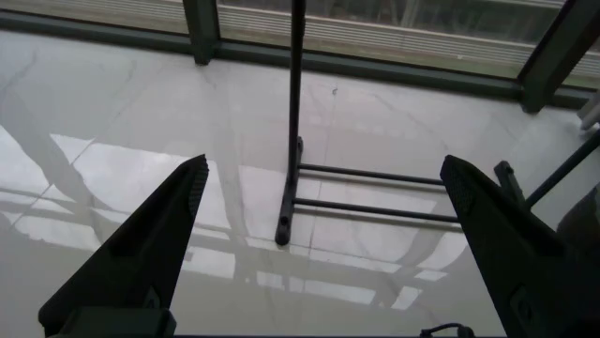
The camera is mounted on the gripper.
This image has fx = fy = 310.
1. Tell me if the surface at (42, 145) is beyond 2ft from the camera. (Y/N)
Y.
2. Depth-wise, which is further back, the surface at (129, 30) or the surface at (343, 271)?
The surface at (129, 30).
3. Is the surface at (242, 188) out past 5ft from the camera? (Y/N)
N.
